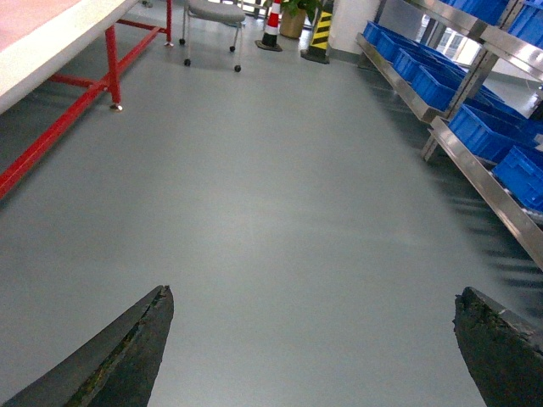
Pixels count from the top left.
### Point to any steel shelves.
[475, 162]

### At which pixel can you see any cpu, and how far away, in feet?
This photo doesn't show any cpu.

